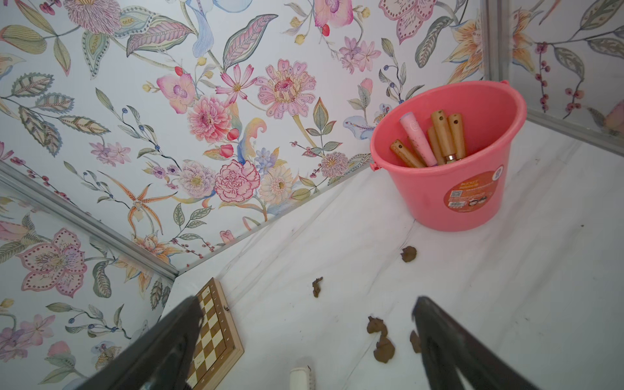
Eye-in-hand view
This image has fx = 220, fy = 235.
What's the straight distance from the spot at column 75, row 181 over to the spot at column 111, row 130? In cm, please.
20.5
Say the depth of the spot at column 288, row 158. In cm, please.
66.5
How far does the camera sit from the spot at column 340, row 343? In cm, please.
38.8
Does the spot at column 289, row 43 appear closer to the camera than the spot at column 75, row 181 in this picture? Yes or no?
yes
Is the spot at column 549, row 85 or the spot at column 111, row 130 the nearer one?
spot at column 549, row 85
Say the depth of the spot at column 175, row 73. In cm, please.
51.7
